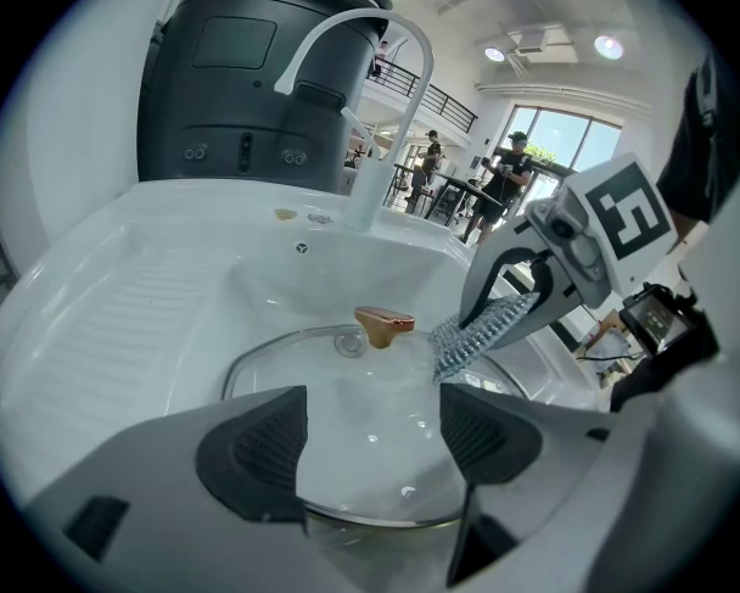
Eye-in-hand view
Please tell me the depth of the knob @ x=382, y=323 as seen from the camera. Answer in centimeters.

16.6 centimeters

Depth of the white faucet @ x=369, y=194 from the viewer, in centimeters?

25.6 centimeters

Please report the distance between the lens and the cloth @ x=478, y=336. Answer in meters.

0.121 meters

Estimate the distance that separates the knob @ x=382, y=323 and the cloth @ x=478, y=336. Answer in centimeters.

8.2 centimeters

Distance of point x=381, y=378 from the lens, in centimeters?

29.9 centimeters

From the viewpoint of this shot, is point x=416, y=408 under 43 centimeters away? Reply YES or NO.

YES

